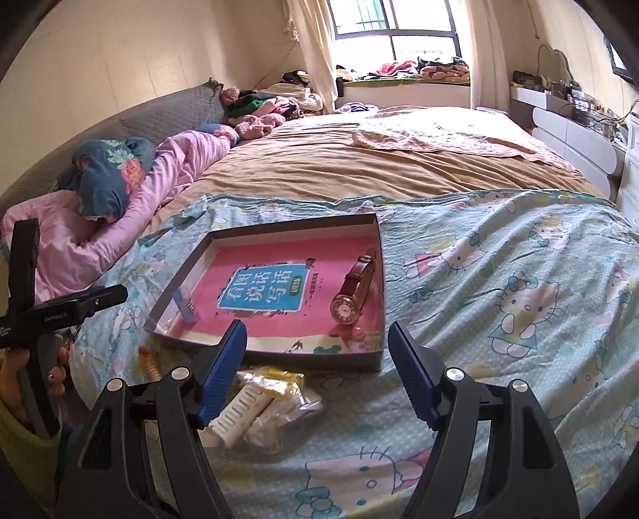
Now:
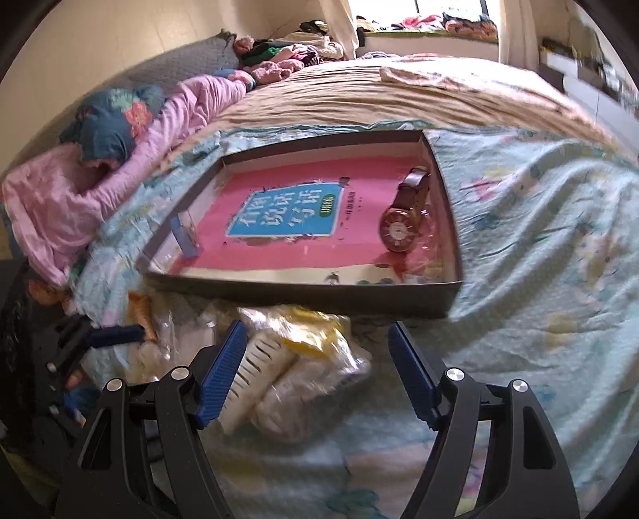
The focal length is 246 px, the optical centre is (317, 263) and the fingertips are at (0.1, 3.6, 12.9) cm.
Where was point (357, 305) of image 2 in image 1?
[314, 365]
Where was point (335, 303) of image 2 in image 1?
[299, 364]
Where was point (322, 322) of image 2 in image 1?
[289, 378]
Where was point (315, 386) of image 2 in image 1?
[285, 417]
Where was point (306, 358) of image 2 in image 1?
[279, 399]
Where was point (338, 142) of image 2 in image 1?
[307, 225]
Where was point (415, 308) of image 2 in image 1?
[355, 367]
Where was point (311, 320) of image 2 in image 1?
[282, 377]
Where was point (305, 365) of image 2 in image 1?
[278, 404]
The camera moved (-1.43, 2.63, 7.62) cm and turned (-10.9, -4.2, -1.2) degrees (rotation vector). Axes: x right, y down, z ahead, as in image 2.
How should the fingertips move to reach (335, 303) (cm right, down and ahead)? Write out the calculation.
In image 1: (299, 364)
Lens distortion: too large to triangulate
Depth ~ 15.6 cm
Right of the camera = (x - centre x) * depth / focal length = (335 - 317) * 15.6 / 246 = 1.1 cm
Down from the camera = (y - centre y) * depth / focal length = (303 - 263) * 15.6 / 246 = 2.5 cm
From the fingertips = (right, down, depth) - fingertips = (1.1, 2.5, 15.6) - (0.1, 3.6, 12.9) = (1.0, -1.1, 2.7) cm
Between the fingers? no
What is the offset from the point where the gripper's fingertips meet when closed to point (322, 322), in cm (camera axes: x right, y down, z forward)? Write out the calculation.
In image 1: (289, 378)
Lens distortion: too large to triangulate
Depth ~ 14.0 cm
Right of the camera = (x - centre x) * depth / focal length = (322 - 317) * 14.0 / 246 = 0.3 cm
Down from the camera = (y - centre y) * depth / focal length = (322 - 263) * 14.0 / 246 = 3.4 cm
From the fingertips = (right, down, depth) - fingertips = (0.3, 3.4, 14.0) - (0.1, 3.6, 12.9) = (0.2, -0.2, 1.1) cm
Between the fingers? maybe
